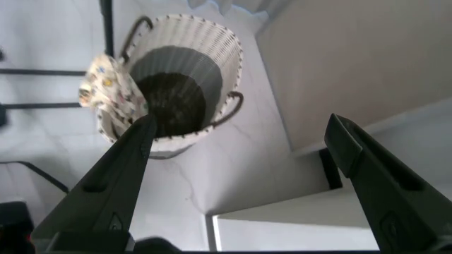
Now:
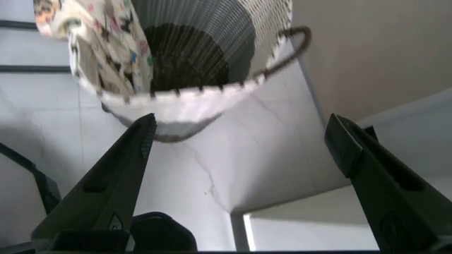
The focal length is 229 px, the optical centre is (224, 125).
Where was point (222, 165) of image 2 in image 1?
[200, 177]
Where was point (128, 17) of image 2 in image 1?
[129, 94]
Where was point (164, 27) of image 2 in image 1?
[158, 74]
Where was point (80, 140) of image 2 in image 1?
[94, 157]
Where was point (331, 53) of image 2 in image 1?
[296, 87]
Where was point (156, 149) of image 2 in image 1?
[150, 164]
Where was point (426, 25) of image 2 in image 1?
[358, 74]
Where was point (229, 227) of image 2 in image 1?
[203, 225]
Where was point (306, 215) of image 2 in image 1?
[250, 216]
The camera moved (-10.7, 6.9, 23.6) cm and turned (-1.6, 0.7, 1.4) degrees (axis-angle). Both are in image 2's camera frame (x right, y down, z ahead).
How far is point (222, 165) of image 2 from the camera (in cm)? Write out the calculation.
Match in image 1: (200, 177)
Lens distortion: small
Without the rotation = (200, 177) rotated by (1.6, -0.7, -1.4) degrees = (199, 171)
Parallax in x = 199 - 222 = -23 px
Pixels from centre = 199 - 224 = -25 px
Depth = (focal length · move right - pixels from centre · move ahead) / parallax = (229 · (-10.7) - (-25) · 23.6) / (-23) = (-2450.3 - (-590)) / (-23) = -1860.3 / (-23) = 80.9 cm
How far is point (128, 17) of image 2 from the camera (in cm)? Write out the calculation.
Match in image 1: (129, 94)
Lens distortion: small
Without the rotation = (129, 94) rotated by (1.6, -0.7, -1.4) degrees = (124, 90)
Parallax in y = 90 - 17 = 73 px
Pixels from centre = 90 - 125 = -35 px
Depth = (focal length · move down - pixels from centre · move ahead) / parallax = (229 · 6.9 - (-35) · 23.6) / 73 = (1580.1 - (-826)) / 73 = 2406.1 / 73 = 33.0 cm
